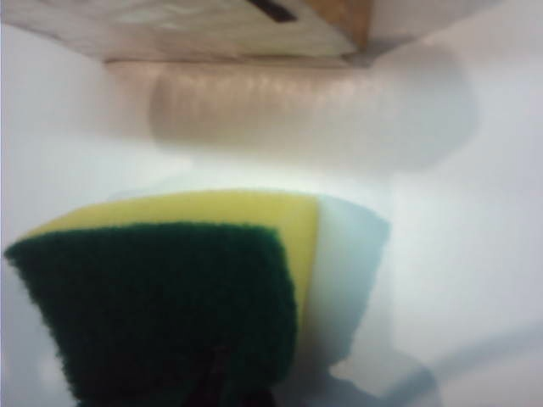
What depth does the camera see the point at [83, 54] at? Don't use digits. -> One hundred thirty-five millimetres.
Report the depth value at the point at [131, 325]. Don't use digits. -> Ninety-one millimetres.
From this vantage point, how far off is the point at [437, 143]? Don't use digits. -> Eighty millimetres.
